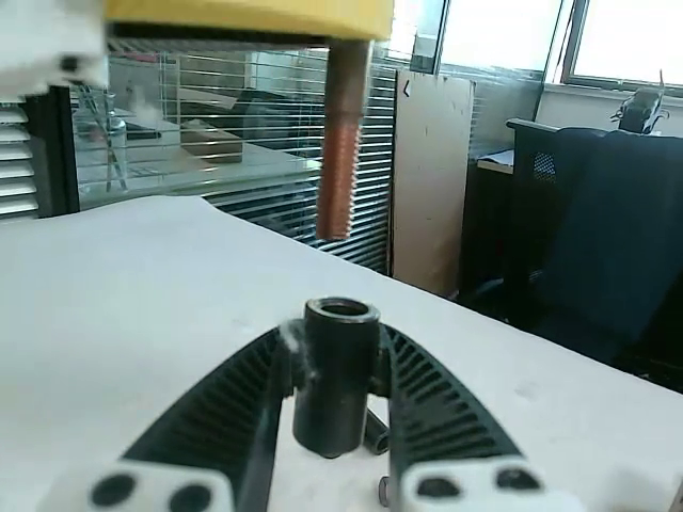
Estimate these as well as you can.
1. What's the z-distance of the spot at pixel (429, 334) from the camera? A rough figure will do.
45 centimetres
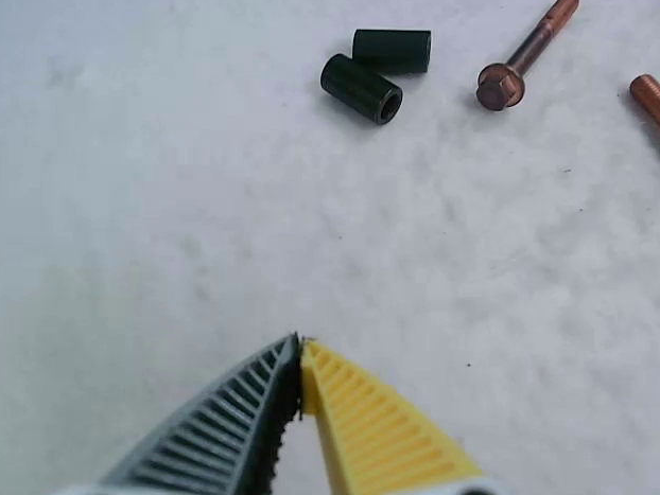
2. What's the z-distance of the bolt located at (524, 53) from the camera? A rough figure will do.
20 centimetres
